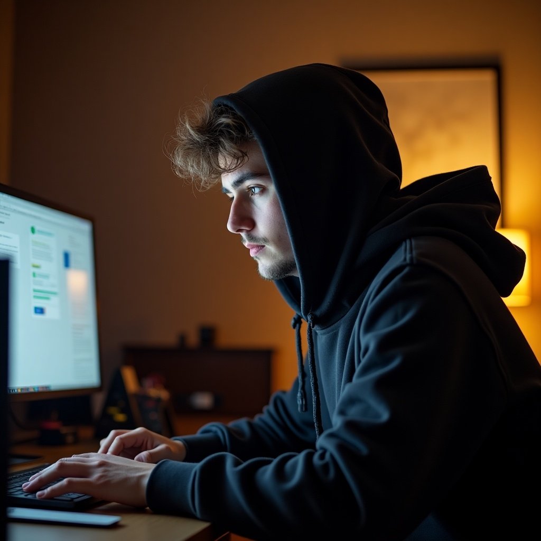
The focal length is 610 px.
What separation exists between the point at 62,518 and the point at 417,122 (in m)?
2.55

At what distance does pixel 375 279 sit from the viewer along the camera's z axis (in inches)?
36.8

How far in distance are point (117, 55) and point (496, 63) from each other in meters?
1.87

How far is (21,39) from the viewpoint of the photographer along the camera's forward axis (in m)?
3.14

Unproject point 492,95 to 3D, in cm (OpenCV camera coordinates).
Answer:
(105, -83, 289)

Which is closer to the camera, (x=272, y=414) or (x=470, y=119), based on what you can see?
(x=272, y=414)

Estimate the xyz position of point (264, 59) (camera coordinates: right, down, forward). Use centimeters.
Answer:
(-3, -104, 300)

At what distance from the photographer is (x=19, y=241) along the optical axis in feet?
4.06

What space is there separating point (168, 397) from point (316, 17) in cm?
207

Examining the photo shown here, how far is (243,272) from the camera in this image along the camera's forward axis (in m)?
2.95

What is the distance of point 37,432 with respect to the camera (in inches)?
67.6

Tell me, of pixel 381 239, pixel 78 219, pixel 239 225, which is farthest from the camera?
pixel 78 219

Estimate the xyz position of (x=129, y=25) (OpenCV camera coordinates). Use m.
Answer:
(-0.72, -1.24, 3.08)

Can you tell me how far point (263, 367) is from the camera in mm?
2797

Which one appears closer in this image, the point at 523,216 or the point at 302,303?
the point at 302,303

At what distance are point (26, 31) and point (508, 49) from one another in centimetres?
242

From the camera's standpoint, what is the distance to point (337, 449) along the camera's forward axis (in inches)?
29.4

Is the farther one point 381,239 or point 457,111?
point 457,111

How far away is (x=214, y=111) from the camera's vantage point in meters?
1.29

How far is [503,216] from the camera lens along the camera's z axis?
9.34 feet

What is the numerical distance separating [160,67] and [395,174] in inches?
84.4

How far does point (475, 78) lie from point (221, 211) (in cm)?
137

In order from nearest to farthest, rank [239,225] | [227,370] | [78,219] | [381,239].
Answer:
1. [381,239]
2. [239,225]
3. [78,219]
4. [227,370]
